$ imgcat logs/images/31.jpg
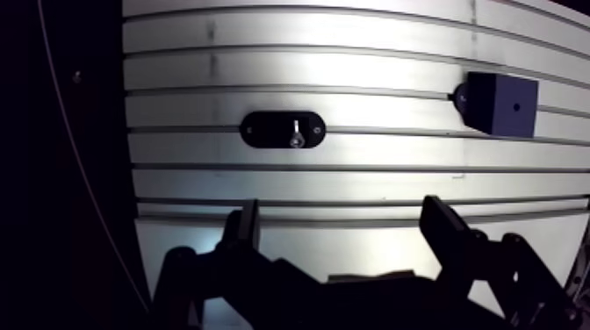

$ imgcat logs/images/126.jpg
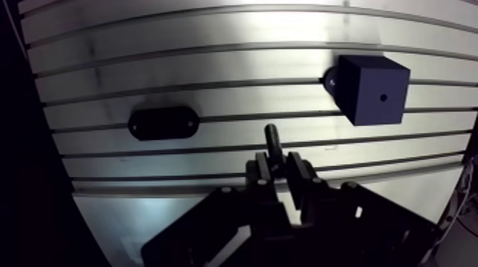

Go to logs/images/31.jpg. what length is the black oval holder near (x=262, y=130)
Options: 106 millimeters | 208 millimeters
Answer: 106 millimeters
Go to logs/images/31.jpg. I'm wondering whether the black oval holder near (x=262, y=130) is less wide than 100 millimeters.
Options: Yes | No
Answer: Yes
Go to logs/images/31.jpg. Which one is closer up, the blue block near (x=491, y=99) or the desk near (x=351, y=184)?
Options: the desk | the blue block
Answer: the blue block
